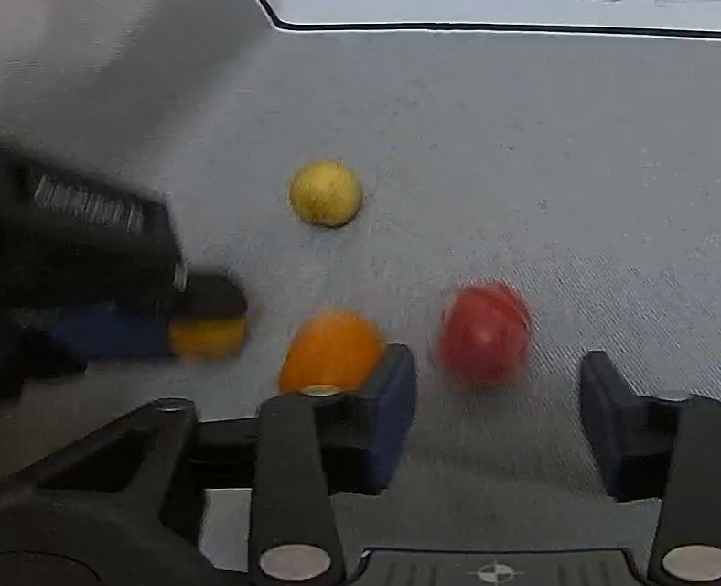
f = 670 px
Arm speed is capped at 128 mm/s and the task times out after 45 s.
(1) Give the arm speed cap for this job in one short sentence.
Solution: The arm speed is capped at 128 mm/s.
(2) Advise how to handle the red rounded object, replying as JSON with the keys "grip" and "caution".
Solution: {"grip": "close the fingers gently on opposite sides", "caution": "avoid squeezing hard, as it may bruise or roll away"}
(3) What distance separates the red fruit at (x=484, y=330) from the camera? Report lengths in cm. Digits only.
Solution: 19.5
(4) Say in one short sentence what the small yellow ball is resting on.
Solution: The small yellow ball is resting on a grey textured surface.
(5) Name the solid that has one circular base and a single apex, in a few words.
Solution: A cone
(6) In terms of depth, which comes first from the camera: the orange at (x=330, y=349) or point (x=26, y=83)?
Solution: orange at (x=330, y=349)
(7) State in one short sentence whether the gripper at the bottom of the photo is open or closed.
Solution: The gripper is open, with its two fingers apart.
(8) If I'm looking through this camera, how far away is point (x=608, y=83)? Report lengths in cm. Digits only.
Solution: 26.1
